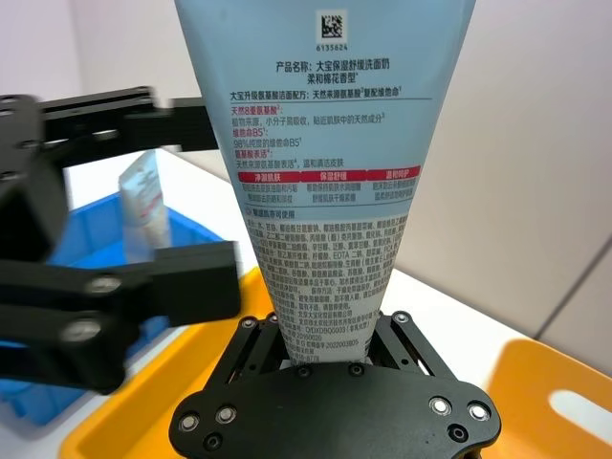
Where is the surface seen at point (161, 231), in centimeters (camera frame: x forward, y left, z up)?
(38.9, 15.2, -0.3)

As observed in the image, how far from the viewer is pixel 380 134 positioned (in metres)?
0.079

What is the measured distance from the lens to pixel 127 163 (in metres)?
0.656

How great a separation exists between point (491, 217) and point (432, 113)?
43.4cm

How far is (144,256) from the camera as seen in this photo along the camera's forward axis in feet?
1.292

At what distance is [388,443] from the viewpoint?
9.8cm

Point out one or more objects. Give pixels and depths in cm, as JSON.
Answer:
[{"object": "blue tube", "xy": [319, 163], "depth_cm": 8.1}]

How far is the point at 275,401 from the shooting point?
0.356 feet

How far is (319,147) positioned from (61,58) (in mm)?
831

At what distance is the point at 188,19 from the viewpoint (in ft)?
0.230

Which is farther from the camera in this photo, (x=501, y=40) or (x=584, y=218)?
(x=584, y=218)

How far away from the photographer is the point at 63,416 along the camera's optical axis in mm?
320

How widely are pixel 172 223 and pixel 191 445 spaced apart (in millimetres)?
383

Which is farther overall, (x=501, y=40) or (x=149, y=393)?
(x=501, y=40)

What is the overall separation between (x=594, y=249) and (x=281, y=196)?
0.468 m

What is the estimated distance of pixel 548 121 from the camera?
38.6cm

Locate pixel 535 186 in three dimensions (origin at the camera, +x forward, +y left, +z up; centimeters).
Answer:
(42.2, -25.7, 4.8)

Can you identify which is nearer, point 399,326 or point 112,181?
point 399,326
